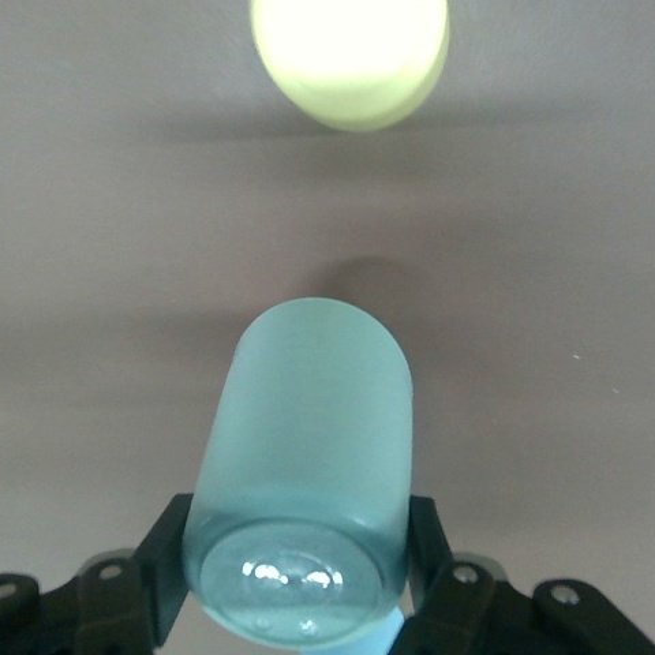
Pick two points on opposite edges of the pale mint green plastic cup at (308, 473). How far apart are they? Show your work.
Real span ≈ 5.7 cm
Edge pixels: (200, 467), (410, 480)
Span in the image = sqrt((410 - 200)^2 + (480 - 467)^2) = 210 px
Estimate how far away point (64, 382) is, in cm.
30.7
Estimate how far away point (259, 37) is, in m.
0.156
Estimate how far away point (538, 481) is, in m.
0.316
